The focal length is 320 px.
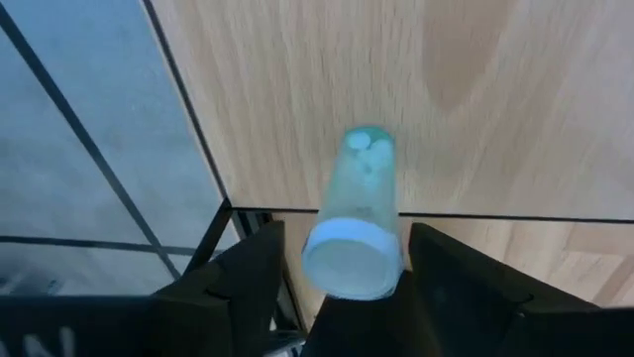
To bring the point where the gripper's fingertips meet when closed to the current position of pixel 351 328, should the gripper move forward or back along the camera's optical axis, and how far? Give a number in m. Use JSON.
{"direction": "forward", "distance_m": 0.084}

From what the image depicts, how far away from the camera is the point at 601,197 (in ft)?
0.395

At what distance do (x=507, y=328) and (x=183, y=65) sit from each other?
12.4 centimetres

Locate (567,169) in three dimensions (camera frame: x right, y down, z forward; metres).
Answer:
(0.090, -0.005, 0.116)

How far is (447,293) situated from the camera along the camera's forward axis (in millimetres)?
79

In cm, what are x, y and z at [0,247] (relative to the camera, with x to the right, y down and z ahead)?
(-159.2, 32.8, 158.5)

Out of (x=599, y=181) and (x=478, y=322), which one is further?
(x=599, y=181)

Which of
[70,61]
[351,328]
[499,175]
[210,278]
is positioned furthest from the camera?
[70,61]

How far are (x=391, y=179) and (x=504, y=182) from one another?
0.175ft

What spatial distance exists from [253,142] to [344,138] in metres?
0.039

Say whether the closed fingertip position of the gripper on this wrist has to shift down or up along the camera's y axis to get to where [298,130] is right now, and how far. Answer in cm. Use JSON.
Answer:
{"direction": "up", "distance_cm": 3.9}

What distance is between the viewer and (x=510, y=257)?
0.211 metres

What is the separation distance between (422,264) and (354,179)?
3.1 centimetres

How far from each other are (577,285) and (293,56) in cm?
24.1

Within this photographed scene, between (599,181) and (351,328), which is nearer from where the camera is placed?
(599,181)

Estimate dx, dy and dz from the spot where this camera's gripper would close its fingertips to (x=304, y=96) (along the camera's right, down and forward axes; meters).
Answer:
(-0.016, -0.050, 0.007)

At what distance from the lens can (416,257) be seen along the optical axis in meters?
0.097

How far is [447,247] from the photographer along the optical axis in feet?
0.266

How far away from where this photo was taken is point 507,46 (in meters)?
0.095

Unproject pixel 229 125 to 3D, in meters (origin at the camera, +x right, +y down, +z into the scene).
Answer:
(-0.037, -0.023, 0.130)

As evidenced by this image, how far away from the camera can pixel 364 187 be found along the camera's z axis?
0.300 ft

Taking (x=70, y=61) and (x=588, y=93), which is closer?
(x=588, y=93)

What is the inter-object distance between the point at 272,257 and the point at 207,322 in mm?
35

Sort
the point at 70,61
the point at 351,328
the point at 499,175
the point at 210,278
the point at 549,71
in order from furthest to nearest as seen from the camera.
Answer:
the point at 70,61 > the point at 351,328 > the point at 499,175 > the point at 549,71 > the point at 210,278

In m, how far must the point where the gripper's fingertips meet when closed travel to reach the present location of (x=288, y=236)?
0.134

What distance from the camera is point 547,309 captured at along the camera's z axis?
51 mm

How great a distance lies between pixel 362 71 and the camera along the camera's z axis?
4.22 inches
